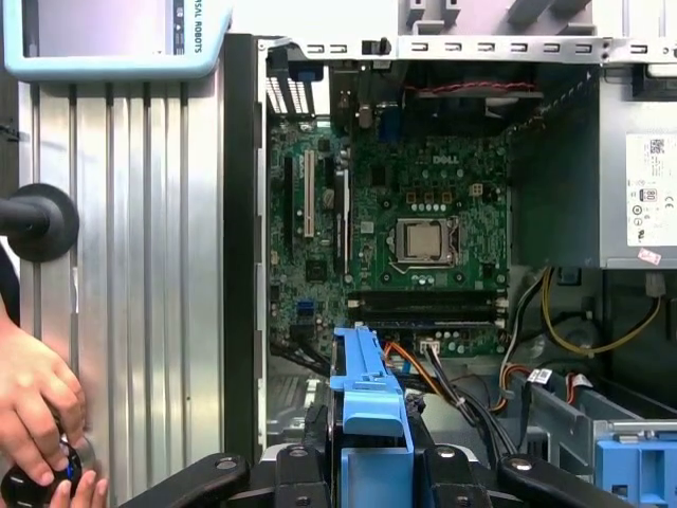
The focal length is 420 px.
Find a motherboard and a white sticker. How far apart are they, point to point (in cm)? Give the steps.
Motherboard: at (388, 232), depth ≈ 42.8 cm
White sticker: at (650, 152), depth ≈ 28.9 cm
Offset in the image plane ≈ 17.2 cm
Depth offset = 42.8 − 28.9 = 13.9 cm
Straight-line distance = √(offset in the image plane² + depth offset²) = √(17.2² + 13.9²) = 22.1 cm
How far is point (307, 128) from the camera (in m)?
0.427
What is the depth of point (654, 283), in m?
0.353
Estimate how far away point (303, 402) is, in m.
0.344
